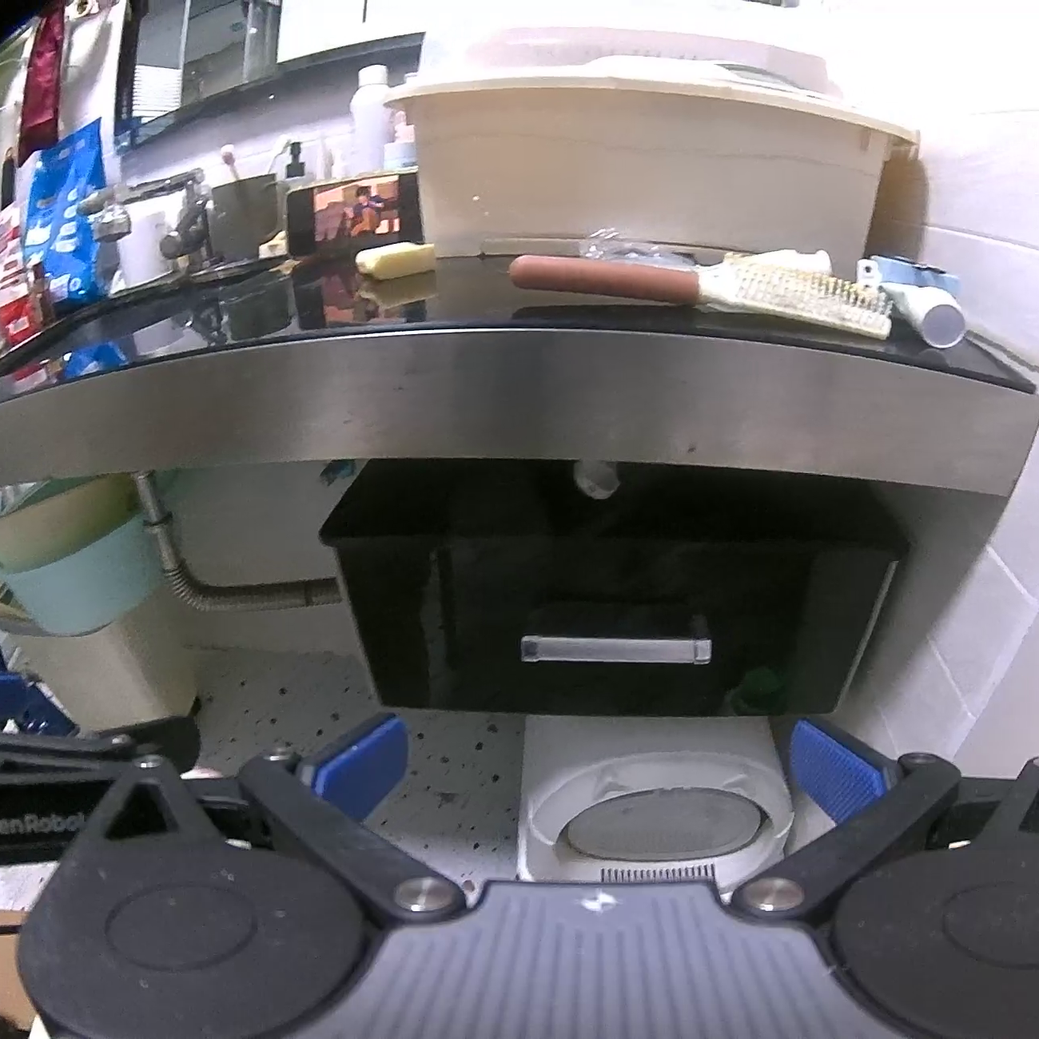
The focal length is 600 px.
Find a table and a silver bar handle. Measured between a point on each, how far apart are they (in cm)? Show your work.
Table: at (486, 400), depth ≈ 28.7 cm
Silver bar handle: at (615, 648), depth ≈ 45.6 cm
Gap in the image plane ≈ 15.8 cm
Depth gap = 45.6 − 28.7 = 16.9 cm
Total distance = √(gap in the image plane² + depth gap²) = √(15.8² + 16.9²) = 23.1 cm
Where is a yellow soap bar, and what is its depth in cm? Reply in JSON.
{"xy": [394, 260], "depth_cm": 35.4}
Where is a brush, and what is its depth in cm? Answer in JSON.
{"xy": [710, 292], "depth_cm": 28.8}
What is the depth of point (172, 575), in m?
0.645
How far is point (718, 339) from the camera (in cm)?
26.8
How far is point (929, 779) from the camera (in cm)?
7.8
